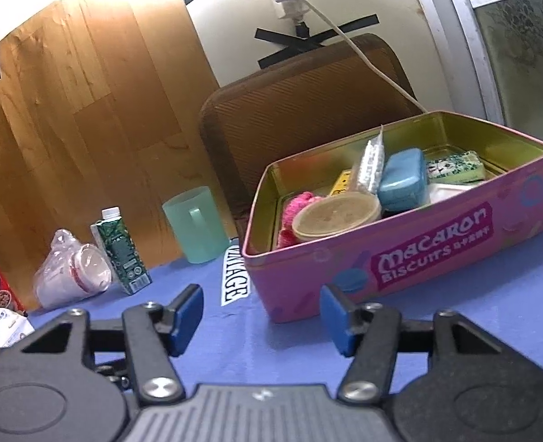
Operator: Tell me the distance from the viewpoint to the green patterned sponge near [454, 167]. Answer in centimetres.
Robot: 35.8 cm.
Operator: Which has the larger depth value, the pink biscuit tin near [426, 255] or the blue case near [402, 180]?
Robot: The blue case.
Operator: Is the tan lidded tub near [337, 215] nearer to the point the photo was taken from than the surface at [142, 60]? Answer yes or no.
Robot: Yes.
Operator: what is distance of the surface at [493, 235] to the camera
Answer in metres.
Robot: 0.228 m.
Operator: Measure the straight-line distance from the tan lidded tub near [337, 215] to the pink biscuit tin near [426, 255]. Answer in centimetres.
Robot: 9.0 cm.
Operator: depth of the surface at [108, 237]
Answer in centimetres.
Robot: 44.4 cm.
